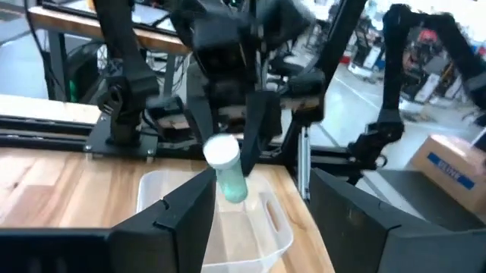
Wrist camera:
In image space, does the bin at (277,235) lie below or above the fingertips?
Below
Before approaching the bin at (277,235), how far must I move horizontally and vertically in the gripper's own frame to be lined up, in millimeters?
Right 37 mm, down 198 mm
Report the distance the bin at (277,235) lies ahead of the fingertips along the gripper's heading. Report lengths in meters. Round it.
Roughly 0.19 m
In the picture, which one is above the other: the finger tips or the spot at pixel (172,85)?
The spot at pixel (172,85)
